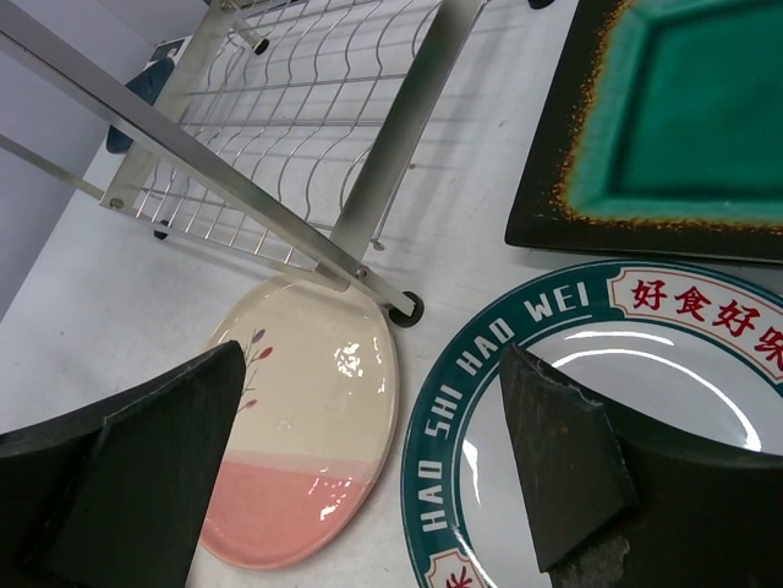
Which direction, right or left, would a camera pan that heads toward the teal plate at (656, 152)?
Answer: right
In which direction, right or left, would the white lettered plate at (678, 342) travel across the frame if it were brought toward the middle?
Answer: left
